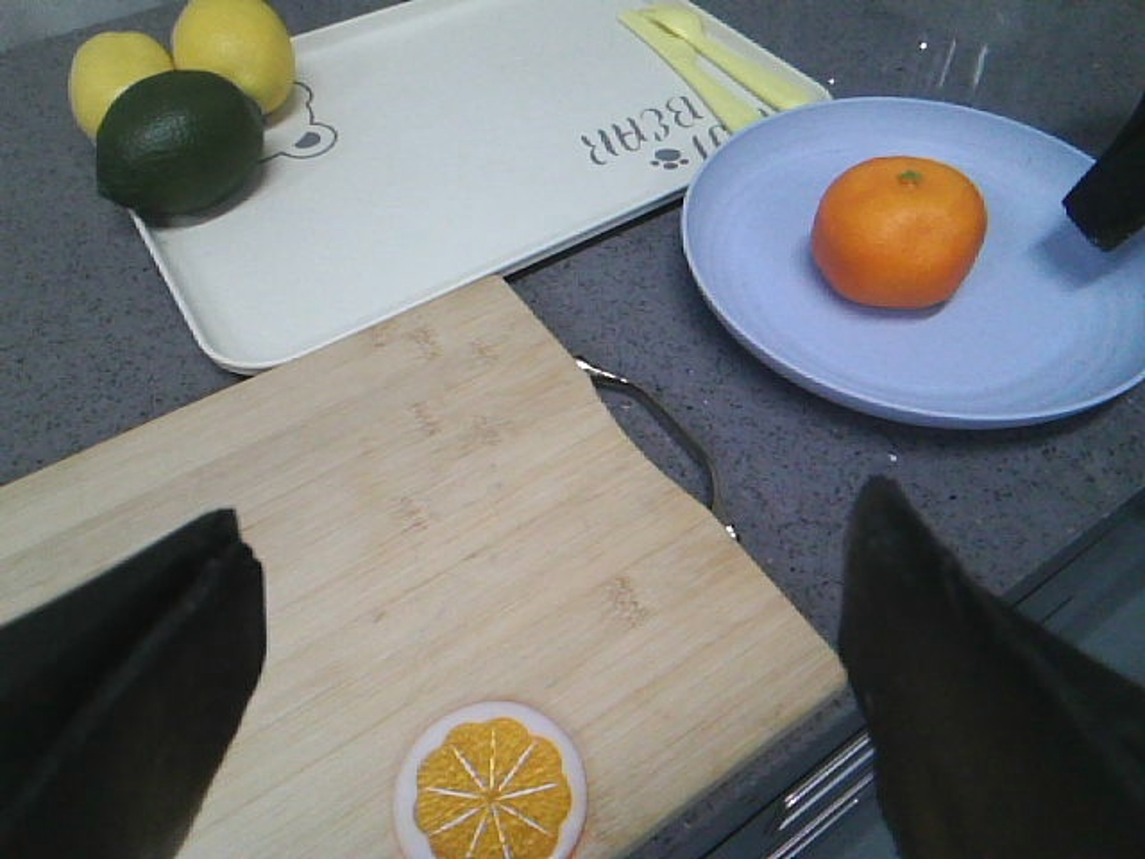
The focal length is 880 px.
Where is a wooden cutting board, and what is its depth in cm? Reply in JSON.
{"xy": [458, 528], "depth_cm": 33.2}
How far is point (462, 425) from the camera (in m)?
0.363
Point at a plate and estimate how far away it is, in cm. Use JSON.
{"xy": [1040, 339], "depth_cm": 40.7}
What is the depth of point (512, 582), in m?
0.317
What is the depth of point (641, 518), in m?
0.333
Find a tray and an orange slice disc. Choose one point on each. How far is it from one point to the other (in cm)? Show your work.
Tray: pixel (455, 142), depth ≈ 51.3 cm
Orange slice disc: pixel (491, 782), depth ≈ 27.0 cm
Difference in the image plane ≈ 26.8 cm
Depth difference = 51.3 − 27.0 = 24.3 cm
Total distance = √(difference in the image plane² + depth difference²) = √(26.8² + 24.3²) = 36.2 cm
